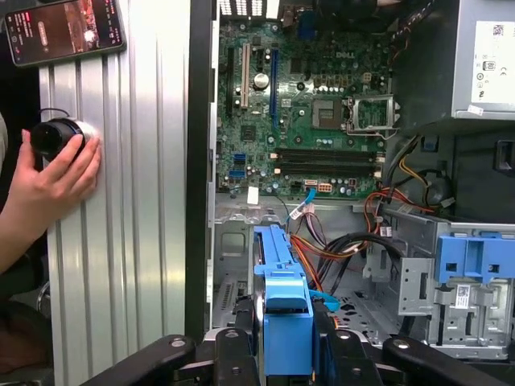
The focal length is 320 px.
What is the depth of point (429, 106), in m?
0.356
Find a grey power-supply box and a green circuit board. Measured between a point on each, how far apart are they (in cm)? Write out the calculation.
Grey power-supply box: at (455, 62), depth: about 31.0 cm
Green circuit board: at (286, 149), depth: about 45.3 cm
Offset across the image: about 16.6 cm
Depth offset = 45.3 - 31.0 = 14.3 cm
Total distance = sqrt(offset across the image^2 + depth offset^2) = sqrt(16.6^2 + 14.3^2) = 21.9 cm
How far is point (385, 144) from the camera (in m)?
0.462
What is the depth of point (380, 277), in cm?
43.1
